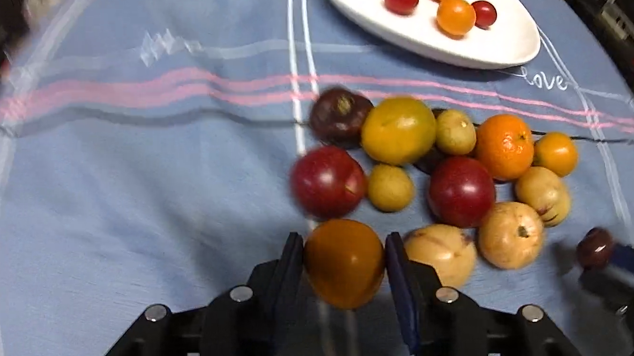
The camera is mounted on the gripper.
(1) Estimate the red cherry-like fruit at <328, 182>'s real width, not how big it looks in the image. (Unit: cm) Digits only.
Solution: 3.6
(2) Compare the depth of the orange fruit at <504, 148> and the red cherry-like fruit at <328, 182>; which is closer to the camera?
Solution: red cherry-like fruit
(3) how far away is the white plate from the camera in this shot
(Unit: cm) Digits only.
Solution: 25.9
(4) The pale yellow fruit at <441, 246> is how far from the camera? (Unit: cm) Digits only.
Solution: 13.7
